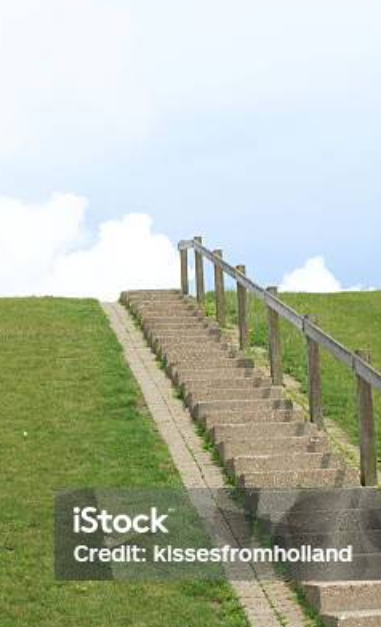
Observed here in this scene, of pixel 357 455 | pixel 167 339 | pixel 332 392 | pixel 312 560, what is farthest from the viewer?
pixel 167 339

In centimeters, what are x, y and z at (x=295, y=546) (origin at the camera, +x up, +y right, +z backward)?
(-238, 107, -1173)

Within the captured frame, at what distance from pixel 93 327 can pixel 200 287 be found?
8.95ft

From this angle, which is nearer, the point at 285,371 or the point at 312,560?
the point at 312,560

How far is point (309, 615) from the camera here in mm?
10426

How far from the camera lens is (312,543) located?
11.7 m

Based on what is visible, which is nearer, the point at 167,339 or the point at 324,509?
the point at 324,509

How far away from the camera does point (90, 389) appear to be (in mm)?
18627

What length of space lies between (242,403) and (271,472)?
3.41 m

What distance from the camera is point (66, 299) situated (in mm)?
28634

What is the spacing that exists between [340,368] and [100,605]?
1069 centimetres

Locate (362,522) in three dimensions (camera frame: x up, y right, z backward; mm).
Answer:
(-2205, 1817, -12155)

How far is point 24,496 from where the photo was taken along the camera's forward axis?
1321cm

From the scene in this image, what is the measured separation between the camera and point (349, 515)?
12.2 m

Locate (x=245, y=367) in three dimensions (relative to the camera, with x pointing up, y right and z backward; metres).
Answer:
(-0.89, 0.92, -19.20)

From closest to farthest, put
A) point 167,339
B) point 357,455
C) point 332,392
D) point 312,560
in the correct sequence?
point 312,560 < point 357,455 < point 332,392 < point 167,339

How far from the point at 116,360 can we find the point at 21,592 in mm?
10409

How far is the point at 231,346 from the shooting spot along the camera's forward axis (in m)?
20.7

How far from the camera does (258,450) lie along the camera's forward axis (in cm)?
1470

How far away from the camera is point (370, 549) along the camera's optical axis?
11568 mm

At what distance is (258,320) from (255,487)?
11.4 m

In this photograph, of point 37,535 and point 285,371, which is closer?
point 37,535

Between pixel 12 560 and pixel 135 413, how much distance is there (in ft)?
19.2
